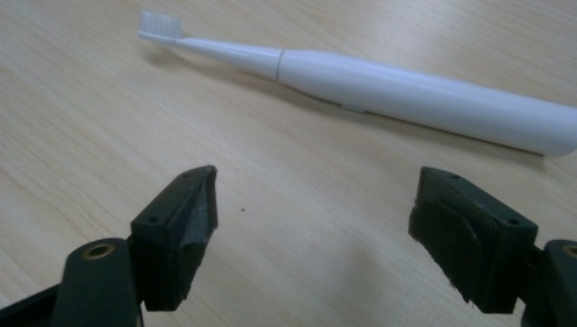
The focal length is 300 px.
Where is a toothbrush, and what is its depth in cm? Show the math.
Position in the image: (523, 123)
Endpoints: (352, 110), (363, 61)
Size in the image = sqrt((363 - 352)**2 + (110 - 61)**2) = 50 px
Physical size ~ 2.5 cm
Depth = focal length * physical size / size in the image = 300 * 2.5 / 50 = 15.0 cm
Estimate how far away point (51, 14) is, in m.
0.179
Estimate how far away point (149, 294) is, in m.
0.066
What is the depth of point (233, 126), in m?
0.152
